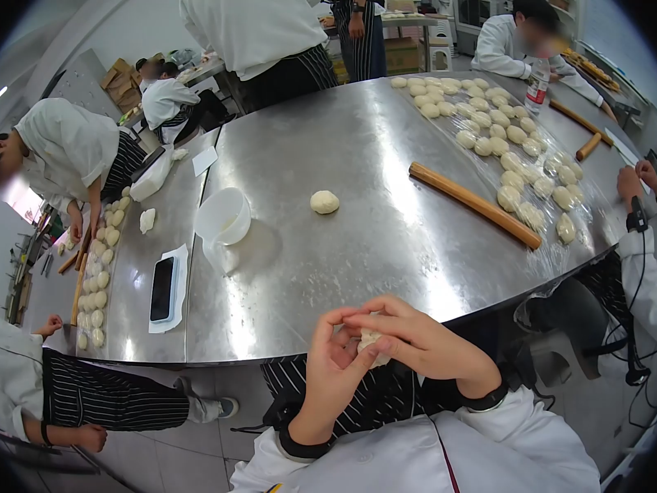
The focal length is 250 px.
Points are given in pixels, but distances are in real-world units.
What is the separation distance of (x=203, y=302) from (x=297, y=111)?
2.037 feet

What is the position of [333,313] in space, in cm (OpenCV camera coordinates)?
(0.6, 7.1, 26.0)

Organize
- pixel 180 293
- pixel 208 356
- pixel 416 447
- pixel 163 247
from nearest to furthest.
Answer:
pixel 416 447 → pixel 208 356 → pixel 180 293 → pixel 163 247

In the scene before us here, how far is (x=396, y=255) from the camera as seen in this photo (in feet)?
1.324

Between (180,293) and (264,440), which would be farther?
(180,293)

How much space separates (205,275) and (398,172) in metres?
0.449

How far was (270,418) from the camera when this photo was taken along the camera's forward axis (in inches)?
10.70

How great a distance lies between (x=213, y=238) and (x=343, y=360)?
0.307 meters

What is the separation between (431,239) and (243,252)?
1.146ft

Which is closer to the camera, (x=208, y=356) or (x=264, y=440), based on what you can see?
(x=264, y=440)

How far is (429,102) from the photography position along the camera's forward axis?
22.16 inches

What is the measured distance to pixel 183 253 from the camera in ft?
1.619

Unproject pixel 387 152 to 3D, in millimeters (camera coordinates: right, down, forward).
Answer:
(133, -210, 523)

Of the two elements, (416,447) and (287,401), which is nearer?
(416,447)

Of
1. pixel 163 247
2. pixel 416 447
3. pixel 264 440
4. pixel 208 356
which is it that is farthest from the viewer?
pixel 163 247

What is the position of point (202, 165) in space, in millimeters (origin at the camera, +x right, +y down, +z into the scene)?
(-382, -250, 669)

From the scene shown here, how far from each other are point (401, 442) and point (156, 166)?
0.923m

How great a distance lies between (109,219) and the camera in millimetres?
654

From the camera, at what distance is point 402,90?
2.078ft

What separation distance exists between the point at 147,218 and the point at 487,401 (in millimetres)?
832

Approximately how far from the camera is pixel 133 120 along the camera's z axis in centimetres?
170.0

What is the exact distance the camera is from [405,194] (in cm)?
45.9

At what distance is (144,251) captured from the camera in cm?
59.1
